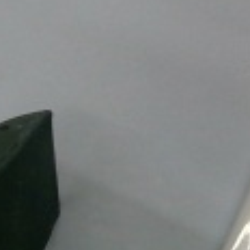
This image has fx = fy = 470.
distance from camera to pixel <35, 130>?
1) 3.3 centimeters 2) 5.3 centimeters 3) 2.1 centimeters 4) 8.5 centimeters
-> 4) 8.5 centimeters
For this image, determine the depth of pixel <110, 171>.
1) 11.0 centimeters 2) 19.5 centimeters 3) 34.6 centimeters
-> 1) 11.0 centimeters
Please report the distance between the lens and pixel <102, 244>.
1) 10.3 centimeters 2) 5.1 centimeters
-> 1) 10.3 centimeters
